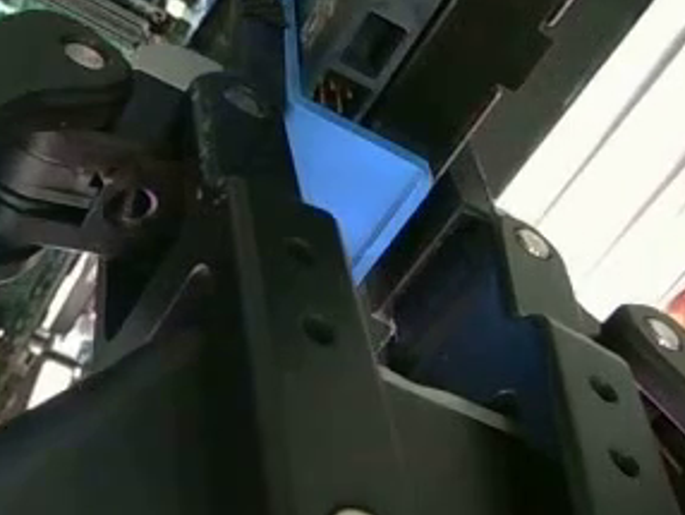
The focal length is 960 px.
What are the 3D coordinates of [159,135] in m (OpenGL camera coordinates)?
(-0.022, 0.015, -0.113)

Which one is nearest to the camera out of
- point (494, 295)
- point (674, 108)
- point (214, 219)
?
point (214, 219)

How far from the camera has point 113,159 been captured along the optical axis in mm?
110

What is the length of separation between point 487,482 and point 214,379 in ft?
0.086

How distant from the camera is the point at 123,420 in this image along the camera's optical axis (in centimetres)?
7.3

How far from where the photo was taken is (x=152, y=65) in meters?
0.116

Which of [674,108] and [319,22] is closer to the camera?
[319,22]

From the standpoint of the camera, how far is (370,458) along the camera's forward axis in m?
0.072

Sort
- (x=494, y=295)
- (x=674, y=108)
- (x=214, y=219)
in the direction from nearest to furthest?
(x=214, y=219)
(x=494, y=295)
(x=674, y=108)

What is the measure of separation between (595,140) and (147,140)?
1.215 feet

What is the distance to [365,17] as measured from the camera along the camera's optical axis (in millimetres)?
127

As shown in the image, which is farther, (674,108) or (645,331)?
(674,108)

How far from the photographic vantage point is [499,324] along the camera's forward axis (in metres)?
0.112

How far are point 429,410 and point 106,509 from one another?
0.113ft

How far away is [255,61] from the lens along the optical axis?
0.417 ft

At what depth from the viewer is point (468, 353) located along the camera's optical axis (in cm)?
11.7

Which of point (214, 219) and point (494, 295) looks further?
point (494, 295)

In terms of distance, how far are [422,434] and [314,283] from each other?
1.6 centimetres

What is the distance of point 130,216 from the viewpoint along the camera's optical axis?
112 millimetres

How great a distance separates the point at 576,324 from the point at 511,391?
0.061 feet

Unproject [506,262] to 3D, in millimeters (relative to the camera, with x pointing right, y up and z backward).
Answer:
(20, 0, -119)

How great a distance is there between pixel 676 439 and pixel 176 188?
0.213 feet

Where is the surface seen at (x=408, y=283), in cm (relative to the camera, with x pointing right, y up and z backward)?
(0.9, -0.3, -13.4)
